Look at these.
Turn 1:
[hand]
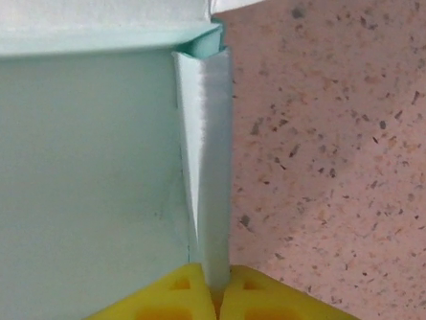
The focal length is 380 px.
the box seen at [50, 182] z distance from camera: 10.2 centimetres
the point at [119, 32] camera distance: 8.6 centimetres
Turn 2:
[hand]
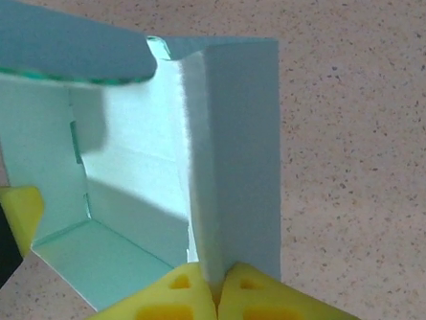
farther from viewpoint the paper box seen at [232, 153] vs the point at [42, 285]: the point at [42, 285]
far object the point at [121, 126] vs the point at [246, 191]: the point at [121, 126]
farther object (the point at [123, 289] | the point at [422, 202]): the point at [422, 202]
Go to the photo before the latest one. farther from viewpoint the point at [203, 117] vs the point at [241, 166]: the point at [241, 166]
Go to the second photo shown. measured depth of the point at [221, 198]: 8.3 centimetres
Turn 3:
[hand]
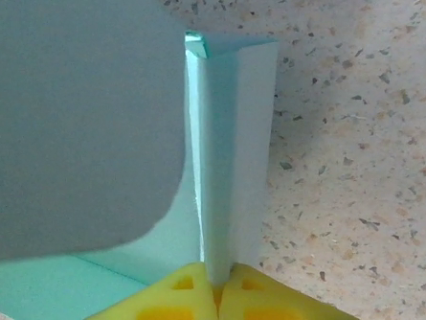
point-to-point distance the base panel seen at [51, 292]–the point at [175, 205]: 7.3 centimetres
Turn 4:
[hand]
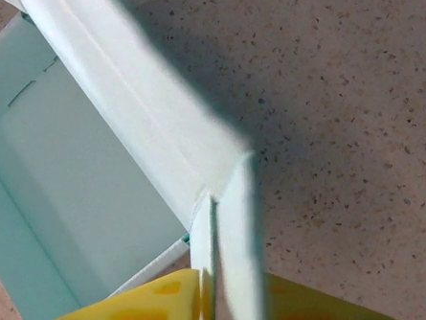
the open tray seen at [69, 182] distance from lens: 23.6 centimetres
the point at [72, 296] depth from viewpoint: 23.6 centimetres
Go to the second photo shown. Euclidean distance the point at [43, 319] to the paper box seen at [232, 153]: 29.0 centimetres
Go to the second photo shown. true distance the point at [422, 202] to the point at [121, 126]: 22.8 centimetres
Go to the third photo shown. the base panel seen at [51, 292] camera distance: 16.4 centimetres
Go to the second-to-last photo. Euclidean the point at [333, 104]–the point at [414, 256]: 5.8 centimetres
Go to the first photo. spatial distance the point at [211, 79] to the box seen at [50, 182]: 6.1 centimetres
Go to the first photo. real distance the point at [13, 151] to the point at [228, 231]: 6.1 centimetres
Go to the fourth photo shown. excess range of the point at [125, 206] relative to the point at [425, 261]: 4.3 centimetres
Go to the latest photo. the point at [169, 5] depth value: 21.6 centimetres
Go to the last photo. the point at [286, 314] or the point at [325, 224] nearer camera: the point at [286, 314]
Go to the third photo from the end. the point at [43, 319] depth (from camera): 30.4 centimetres
